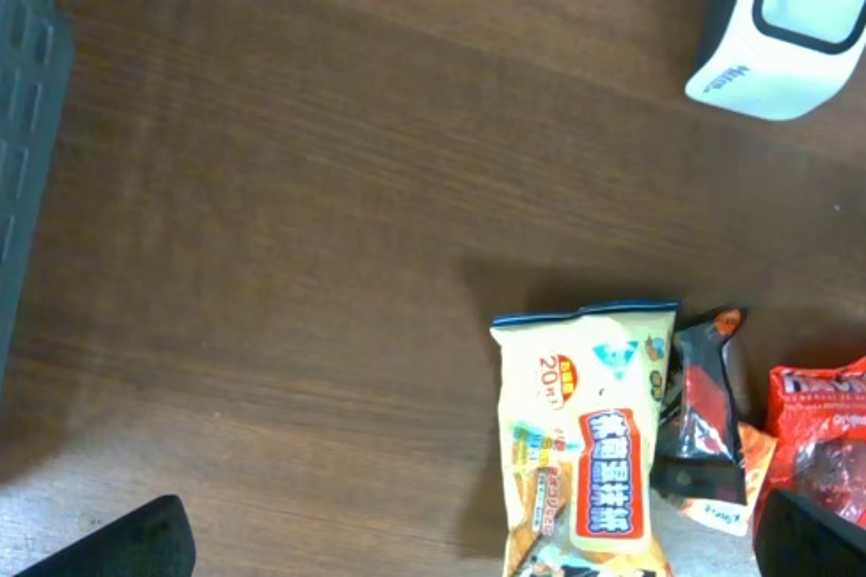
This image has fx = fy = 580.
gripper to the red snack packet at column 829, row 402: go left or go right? right
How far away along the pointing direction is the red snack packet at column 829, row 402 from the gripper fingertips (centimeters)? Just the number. 26.5
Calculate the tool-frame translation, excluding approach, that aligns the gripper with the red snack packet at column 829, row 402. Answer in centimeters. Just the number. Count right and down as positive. 24.5, 15.5
